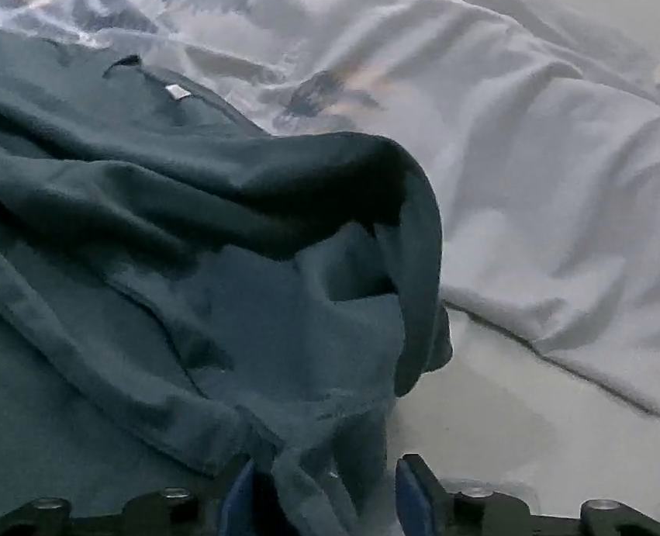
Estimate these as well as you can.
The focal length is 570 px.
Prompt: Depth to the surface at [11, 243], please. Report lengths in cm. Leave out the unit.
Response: 18.2

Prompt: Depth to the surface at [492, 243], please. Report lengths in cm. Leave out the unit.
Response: 47.2

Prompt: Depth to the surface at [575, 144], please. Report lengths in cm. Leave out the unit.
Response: 55.4

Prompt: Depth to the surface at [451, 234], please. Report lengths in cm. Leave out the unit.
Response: 46.5

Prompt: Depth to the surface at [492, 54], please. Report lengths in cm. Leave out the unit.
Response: 60.1

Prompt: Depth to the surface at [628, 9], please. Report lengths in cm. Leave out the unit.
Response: 90.3

